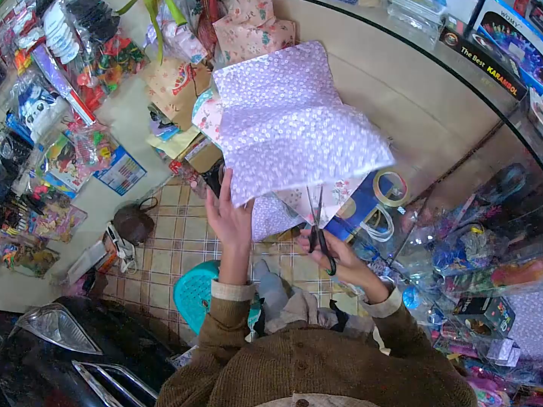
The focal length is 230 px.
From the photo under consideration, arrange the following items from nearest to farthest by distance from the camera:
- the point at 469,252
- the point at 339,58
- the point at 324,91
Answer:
the point at 469,252, the point at 339,58, the point at 324,91

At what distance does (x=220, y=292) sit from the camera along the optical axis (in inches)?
15.35

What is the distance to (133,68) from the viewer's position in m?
0.750

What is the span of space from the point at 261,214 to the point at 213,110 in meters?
0.619

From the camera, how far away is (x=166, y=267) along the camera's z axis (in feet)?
4.779

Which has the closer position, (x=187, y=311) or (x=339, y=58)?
(x=339, y=58)

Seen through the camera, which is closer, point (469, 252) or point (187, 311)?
point (469, 252)

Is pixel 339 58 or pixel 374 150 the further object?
pixel 339 58

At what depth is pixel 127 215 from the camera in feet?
4.761

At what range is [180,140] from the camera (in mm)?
1099

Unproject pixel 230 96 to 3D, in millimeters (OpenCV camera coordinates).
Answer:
(-121, -307, 614)

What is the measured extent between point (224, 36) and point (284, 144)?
1.251 ft

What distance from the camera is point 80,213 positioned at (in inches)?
44.93

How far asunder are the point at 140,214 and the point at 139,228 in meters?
0.106

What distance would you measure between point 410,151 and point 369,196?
18.4 centimetres

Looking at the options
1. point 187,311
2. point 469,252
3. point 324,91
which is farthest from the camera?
point 187,311

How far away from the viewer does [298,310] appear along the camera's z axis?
0.450m

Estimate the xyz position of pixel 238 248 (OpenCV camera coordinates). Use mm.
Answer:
(-58, 78, 397)

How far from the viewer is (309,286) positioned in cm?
135.9

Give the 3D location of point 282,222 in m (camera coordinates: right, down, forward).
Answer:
(0.057, 0.093, 1.166)

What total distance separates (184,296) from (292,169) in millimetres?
790

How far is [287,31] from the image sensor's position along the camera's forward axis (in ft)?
1.487

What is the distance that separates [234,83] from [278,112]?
0.684 ft
